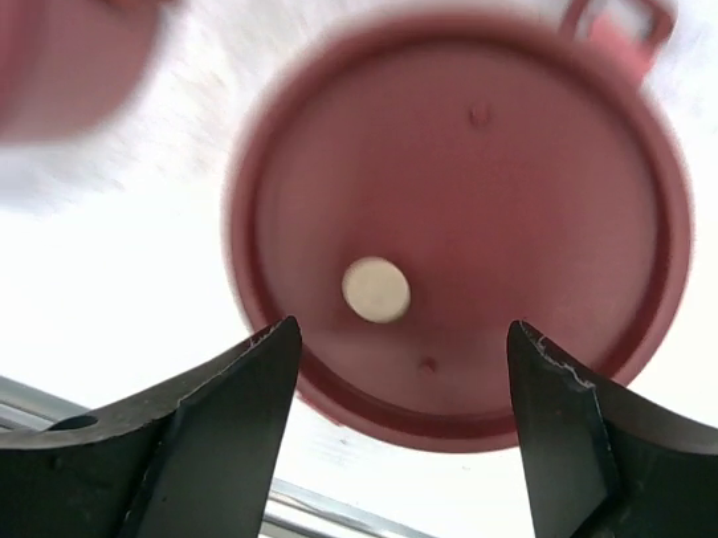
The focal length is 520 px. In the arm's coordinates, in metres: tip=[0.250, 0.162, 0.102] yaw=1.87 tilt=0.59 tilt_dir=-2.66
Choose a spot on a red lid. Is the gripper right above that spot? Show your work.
Red lid: at (464, 153)
Where the gripper would land: (415, 299)
Gap right in the picture ≈ 0.015 m
Gap up in the picture ≈ 0.048 m
Picture right, in the arm's axes = (cos(yaw), sin(yaw)) = (cos(1.87), sin(1.87)) = (-0.295, 0.956)
Picture up, in the arm's axes = (-sin(yaw), cos(yaw)) = (-0.956, -0.295)
Move = gap right × picture right + gap up × picture up = 0.015 × (-0.295, 0.956) + 0.048 × (-0.956, -0.295) = (-0.050, 0.000) m
Target = tip + move = (0.250, 0.162) + (-0.050, 0.000) = (0.200, 0.162) m
Length of the move = √((-0.050)² + 0.000²) = 0.050 m
Lined up (within 0.02 m)? 0.050 ≥ 0.02, so no
